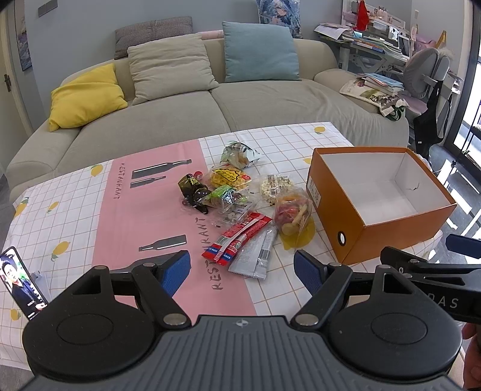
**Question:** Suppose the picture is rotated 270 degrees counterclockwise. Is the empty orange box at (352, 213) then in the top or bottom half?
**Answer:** bottom

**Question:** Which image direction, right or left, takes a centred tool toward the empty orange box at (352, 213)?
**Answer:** right

